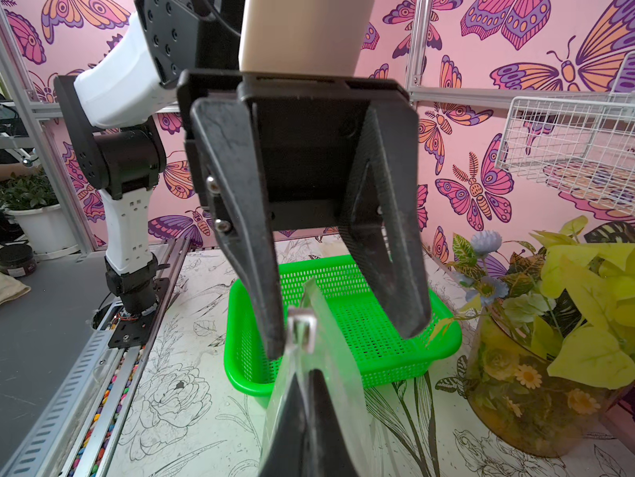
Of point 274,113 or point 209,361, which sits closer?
point 274,113

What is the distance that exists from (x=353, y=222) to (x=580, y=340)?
0.245 meters

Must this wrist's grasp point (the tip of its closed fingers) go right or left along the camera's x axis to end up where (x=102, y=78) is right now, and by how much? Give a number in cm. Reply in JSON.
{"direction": "left", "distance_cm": 22.9}

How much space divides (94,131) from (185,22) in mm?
264

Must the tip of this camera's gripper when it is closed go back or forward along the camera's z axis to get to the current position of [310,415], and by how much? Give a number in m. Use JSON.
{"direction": "back", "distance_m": 0.024}

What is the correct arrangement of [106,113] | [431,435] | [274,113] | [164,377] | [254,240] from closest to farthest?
[254,240] < [274,113] < [106,113] < [431,435] < [164,377]

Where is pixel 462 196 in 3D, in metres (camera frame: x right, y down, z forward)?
(0.368, -0.101, 0.695)

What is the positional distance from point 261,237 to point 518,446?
49.7cm

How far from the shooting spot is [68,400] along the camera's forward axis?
0.431 meters

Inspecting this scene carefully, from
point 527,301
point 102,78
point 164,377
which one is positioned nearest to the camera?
point 102,78

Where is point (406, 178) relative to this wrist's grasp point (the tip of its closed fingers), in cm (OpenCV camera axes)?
(3.7, -7.0, 0.7)

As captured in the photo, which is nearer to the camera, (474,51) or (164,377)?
(164,377)

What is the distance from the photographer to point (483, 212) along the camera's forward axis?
63.9 cm

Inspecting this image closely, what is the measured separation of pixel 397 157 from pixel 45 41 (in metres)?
0.944

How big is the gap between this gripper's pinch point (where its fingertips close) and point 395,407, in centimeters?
41.2

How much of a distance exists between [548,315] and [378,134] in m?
0.414

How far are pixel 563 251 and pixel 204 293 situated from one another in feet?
2.193

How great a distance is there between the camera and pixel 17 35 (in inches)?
23.34

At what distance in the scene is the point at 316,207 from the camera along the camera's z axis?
0.144 m

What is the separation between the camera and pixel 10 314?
587 mm

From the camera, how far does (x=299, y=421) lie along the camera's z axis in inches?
2.77

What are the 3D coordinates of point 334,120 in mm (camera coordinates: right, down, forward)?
(7, -47, 113)

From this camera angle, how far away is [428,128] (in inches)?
31.57

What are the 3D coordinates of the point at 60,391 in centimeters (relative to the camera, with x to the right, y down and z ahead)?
(-44.0, 24.5, 44.3)

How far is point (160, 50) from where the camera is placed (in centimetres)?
19.4

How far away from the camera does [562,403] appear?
0.335 metres
